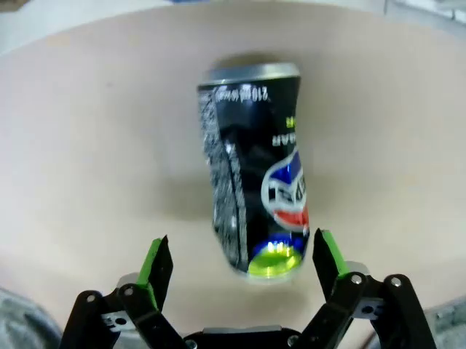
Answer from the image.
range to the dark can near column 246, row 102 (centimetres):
10.6
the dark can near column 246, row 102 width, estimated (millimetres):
44
